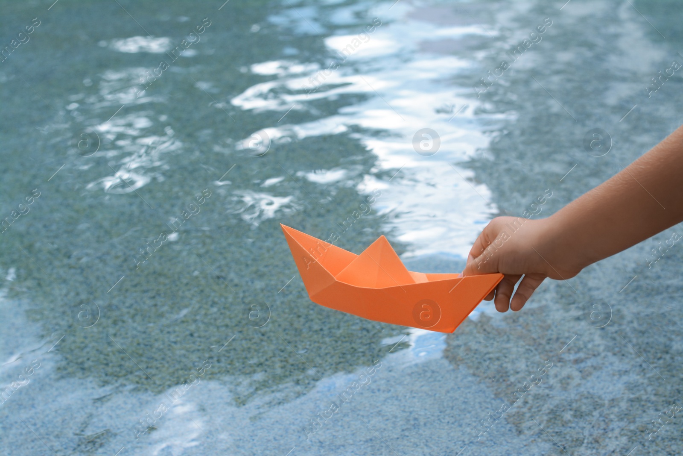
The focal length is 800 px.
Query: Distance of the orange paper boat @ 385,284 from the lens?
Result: Approx. 28 inches.
